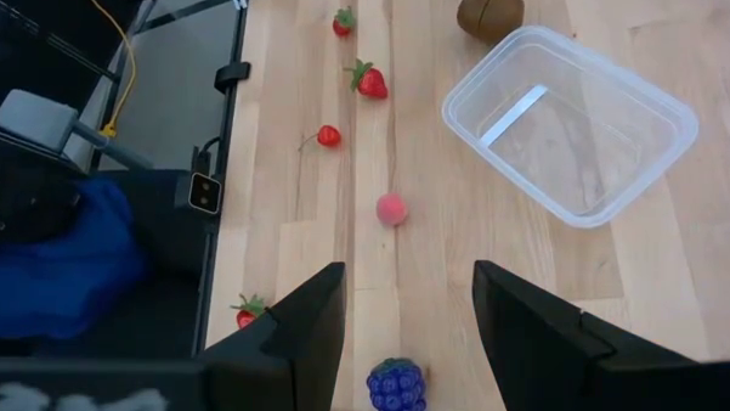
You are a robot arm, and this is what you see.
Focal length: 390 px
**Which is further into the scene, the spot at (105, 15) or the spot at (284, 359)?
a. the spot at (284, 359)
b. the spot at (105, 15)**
b. the spot at (105, 15)

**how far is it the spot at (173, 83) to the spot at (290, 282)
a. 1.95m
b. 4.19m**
a. 1.95m

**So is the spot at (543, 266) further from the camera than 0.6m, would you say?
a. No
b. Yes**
a. No

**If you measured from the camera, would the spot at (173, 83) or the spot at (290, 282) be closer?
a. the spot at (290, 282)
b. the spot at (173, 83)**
a. the spot at (290, 282)

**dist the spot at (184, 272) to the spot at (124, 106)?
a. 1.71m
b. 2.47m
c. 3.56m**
a. 1.71m

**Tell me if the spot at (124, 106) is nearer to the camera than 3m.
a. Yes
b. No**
a. Yes

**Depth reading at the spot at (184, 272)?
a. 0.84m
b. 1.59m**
a. 0.84m

